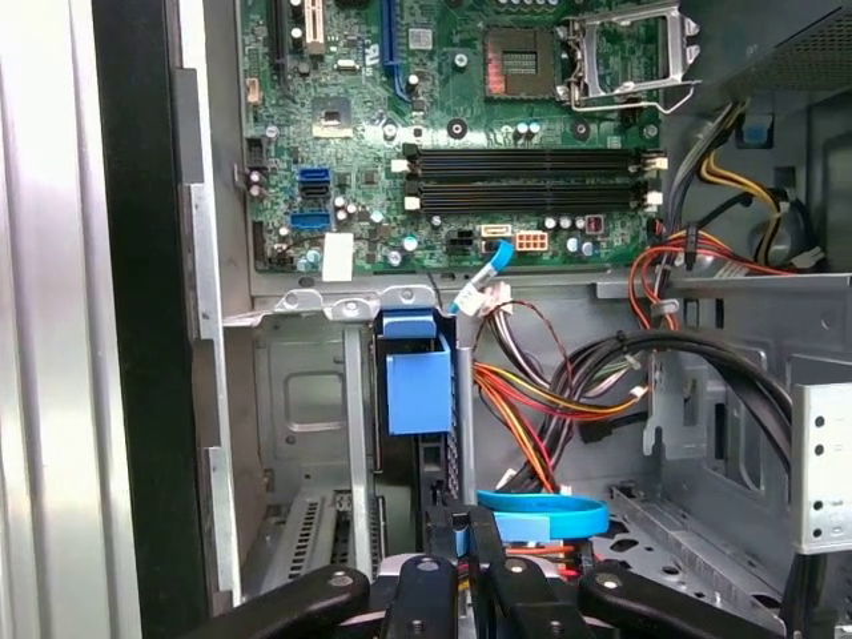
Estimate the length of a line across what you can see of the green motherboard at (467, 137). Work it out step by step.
Real span ≈ 24.1 cm
Edge pixels: (245, 137), (658, 137)
Span in the image = 658 − 245 = 413 px
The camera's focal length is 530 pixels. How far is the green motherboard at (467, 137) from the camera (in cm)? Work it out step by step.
Depth = focal length × real span / span in the image = 530 × 24.1 / 413 = 30.9 cm
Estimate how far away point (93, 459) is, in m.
0.15
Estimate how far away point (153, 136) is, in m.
0.14
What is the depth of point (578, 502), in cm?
18.6
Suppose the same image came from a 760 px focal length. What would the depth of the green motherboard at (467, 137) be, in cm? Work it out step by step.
Depth = focal length × real span / span in the image = 760 × 24.1 / 413 = 44.3 cm
